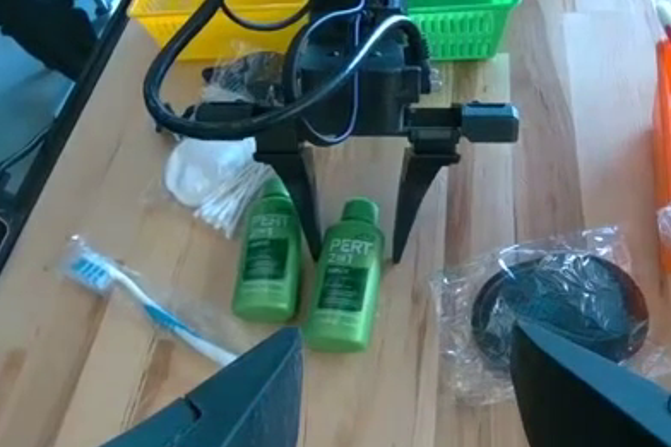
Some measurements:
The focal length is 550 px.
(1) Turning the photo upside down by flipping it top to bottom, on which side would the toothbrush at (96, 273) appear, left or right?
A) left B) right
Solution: A) left
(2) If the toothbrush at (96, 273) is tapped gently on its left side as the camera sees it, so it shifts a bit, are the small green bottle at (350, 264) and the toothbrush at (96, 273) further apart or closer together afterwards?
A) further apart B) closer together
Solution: B) closer together
